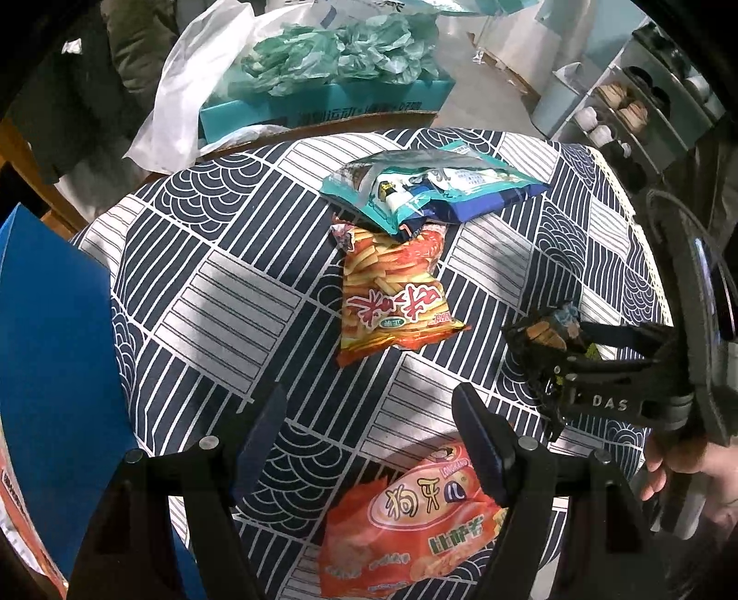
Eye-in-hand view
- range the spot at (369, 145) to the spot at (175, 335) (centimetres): 19
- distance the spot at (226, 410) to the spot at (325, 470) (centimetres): 7
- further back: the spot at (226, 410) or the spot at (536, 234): spot at (536, 234)
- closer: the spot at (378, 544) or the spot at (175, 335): spot at (378, 544)
